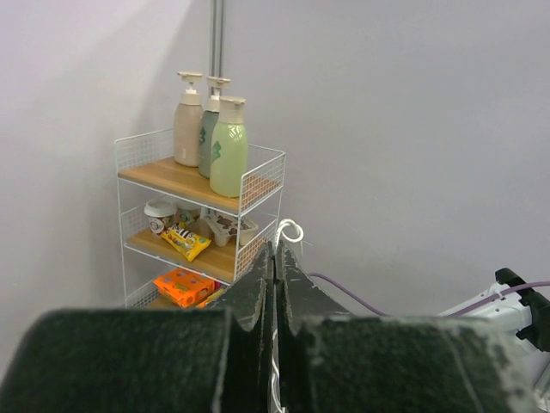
> how long the pale green bottle near column 229, row 141 is? I need it in mm. A rough figure will do.
181 mm
> Let's figure out how wide the pale green bottle near column 229, row 141 is. I need it in mm. A rough figure will do.
68 mm
> Estimate the camera's range to the pale green bottle near column 229, row 141. I need it in mm. A rough figure will do.
609 mm
